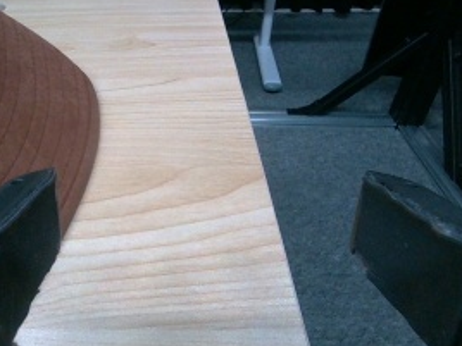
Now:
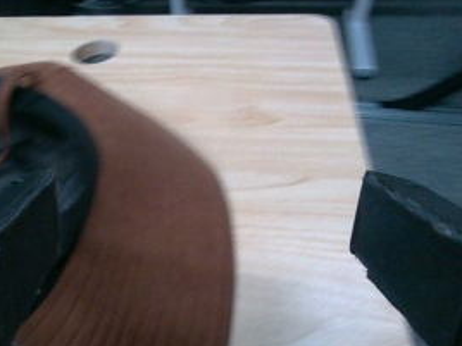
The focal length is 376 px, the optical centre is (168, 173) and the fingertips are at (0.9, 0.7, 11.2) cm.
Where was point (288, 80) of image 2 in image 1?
[170, 20]
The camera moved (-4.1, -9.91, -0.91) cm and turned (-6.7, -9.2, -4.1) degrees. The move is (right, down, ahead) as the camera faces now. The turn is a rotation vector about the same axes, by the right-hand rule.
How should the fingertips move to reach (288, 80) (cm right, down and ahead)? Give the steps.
Same point in image 1: (170, 20)
Lens distortion: small
With the camera's turn undone = (170, 20) rotated by (6.7, 9.2, 4.1) degrees = (246, -34)
Parallax in y = -34 - 80 = -114 px
Pixels from centre = -34 - 173 = -207 px
Depth = (focal length * move down - pixels from centre * move ahead) / parallax = (376 * (-9.91) - (-207) * (-0.91)) / (-114) = (-3726.16 - 188.37) / (-114) = -3914.53 / (-114) = 34.3 cm
Right of the camera ~ 11.1 cm
Down from the camera ~ -8.6 cm
Offset = (right, down, depth) - fingertips = (11.1, -8.6, 34.3) - (0.9, 0.7, 11.2) = (10.2, -9.3, 23.1) cm
Would closing now pinch that exact spot? no
